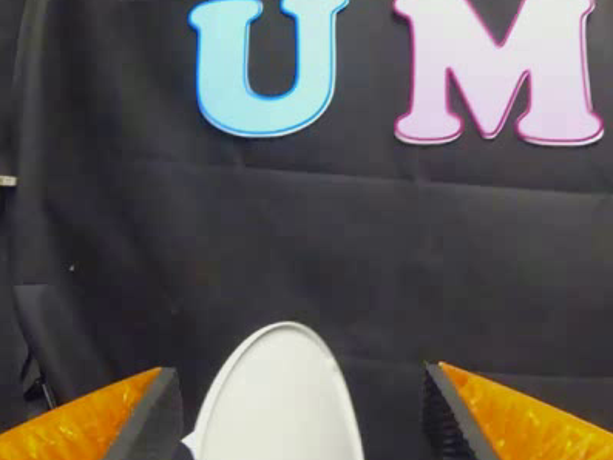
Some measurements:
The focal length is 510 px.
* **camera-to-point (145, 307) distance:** 1.116 metres.
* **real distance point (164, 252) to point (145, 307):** 0.172 metres.
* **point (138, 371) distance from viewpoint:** 1.161 metres.
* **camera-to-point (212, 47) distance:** 0.963 metres.
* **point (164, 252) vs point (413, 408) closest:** Point (413, 408).
